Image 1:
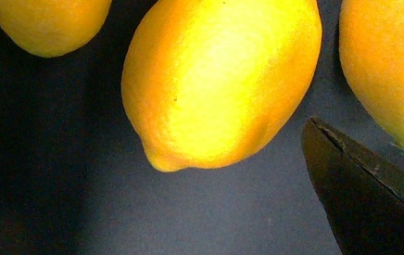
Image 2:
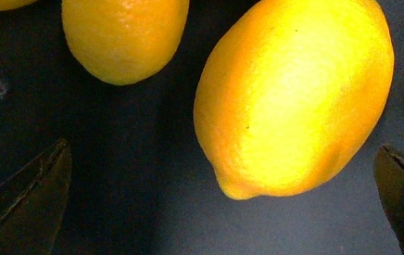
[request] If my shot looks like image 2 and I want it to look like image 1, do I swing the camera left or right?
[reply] Right.
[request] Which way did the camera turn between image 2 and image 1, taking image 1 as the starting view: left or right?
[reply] Left.
